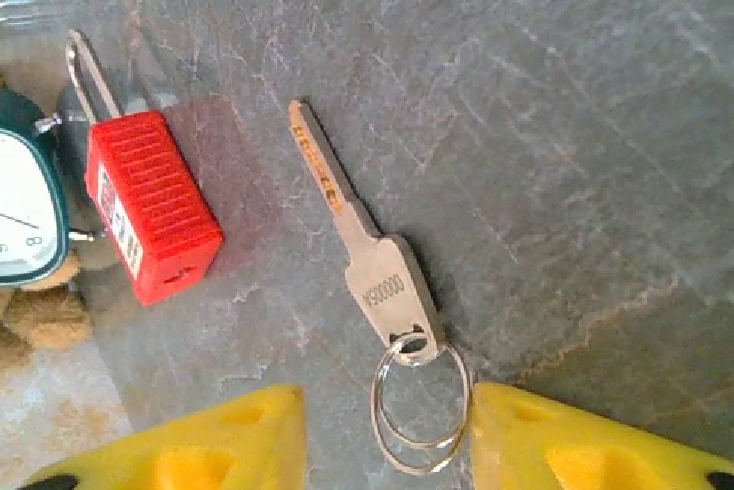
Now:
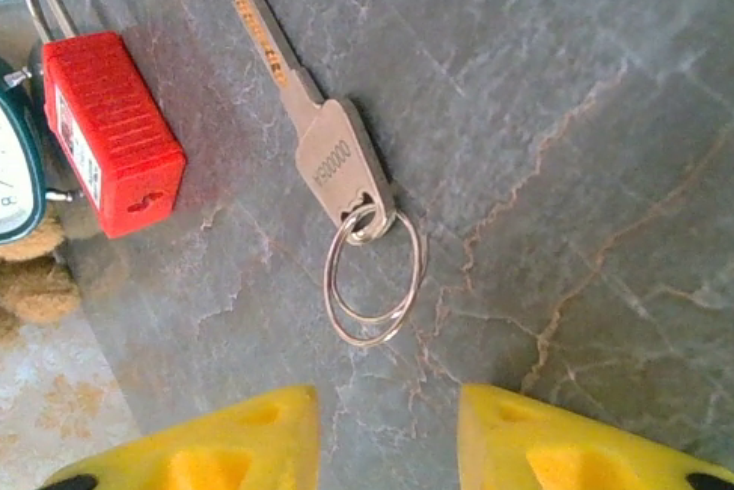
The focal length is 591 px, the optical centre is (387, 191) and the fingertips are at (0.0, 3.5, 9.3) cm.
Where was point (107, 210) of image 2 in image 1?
[145, 283]
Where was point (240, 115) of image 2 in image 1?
[285, 216]
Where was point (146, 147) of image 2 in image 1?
[186, 227]
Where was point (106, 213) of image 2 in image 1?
[143, 285]
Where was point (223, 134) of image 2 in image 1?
[266, 228]
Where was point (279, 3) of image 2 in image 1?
[335, 135]
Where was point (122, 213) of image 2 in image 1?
[159, 285]
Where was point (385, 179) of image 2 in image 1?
[435, 313]
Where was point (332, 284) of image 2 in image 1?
[378, 399]
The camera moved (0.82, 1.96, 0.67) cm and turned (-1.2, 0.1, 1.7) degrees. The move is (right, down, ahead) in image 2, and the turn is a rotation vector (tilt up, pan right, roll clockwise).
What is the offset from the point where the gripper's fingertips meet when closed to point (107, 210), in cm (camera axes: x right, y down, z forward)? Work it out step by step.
In image 1: (145, 283)
Lens distortion: small
Without the rotation = (145, 283) rotated by (1.2, -0.1, -1.7) degrees = (147, 278)
Disparity in y = 278 - 210 = 68 px
Pixels from centre = 278 - 191 = 87 px
Depth = (focal length × move down - pixels from centre × move ahead) / disparity = (591 × 1.96 - 87 × 0.67) / 68 = (1158.36 - 58.29) / 68 = 1100.07 / 68 = 16.2 cm
Right of the camera = (x - centre x) × depth / focal length = (107 - 387) × 16.2 / 591 = -7.7 cm
Down from the camera = (y - centre y) × depth / focal length = (210 - 191) × 16.2 / 591 = 0.5 cm
Offset = (right, down, depth) - fingertips = (-7.7, 0.5, 16.2) - (0.0, 3.5, 9.3) = (-7.7, -3.0, 6.9) cm
Would closing now pinch that exact spot? no
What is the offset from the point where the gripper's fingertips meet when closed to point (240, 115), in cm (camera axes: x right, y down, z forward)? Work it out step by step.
In image 1: (285, 216)
Lens distortion: small
Without the rotation = (285, 216) rotated by (1.2, -0.1, -1.7) degrees = (285, 207)
Disparity in y = 207 - 115 = 92 px
Pixels from centre = 207 - 191 = 16 px
Depth = (focal length × move down - pixels from centre × move ahead) / disparity = (591 × 1.96 - 16 × 0.67) / 92 = (1158.36 - 10.72) / 92 = 1147.64 / 92 = 12.5 cm
Right of the camera = (x - centre x) × depth / focal length = (240 - 387) × 12.5 / 591 = -3.1 cm
Down from the camera = (y - centre y) × depth / focal length = (115 - 191) × 12.5 / 591 = -1.6 cm
Offset = (right, down, depth) - fingertips = (-3.1, -1.6, 12.5) - (0.0, 3.5, 9.3) = (-3.1, -5.1, 3.2) cm
Would closing now pinch that exact spot? no
